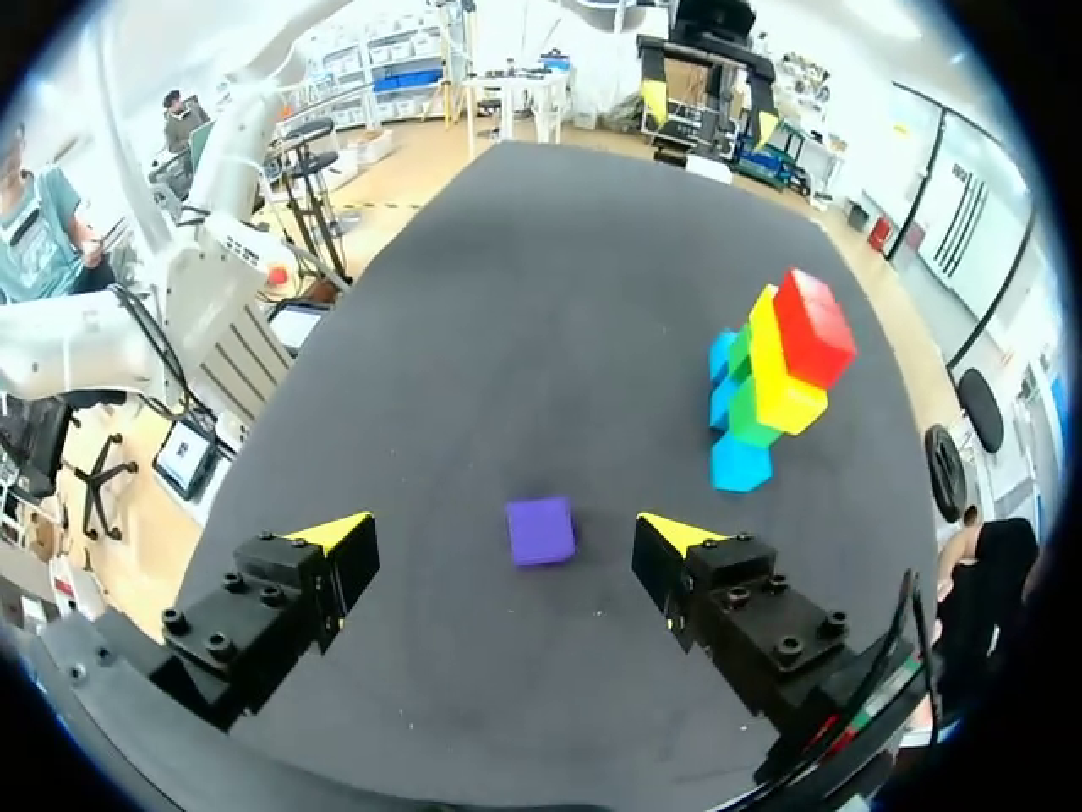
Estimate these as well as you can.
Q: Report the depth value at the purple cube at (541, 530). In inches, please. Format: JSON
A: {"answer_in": 6.3}
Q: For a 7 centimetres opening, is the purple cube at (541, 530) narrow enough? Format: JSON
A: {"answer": true}
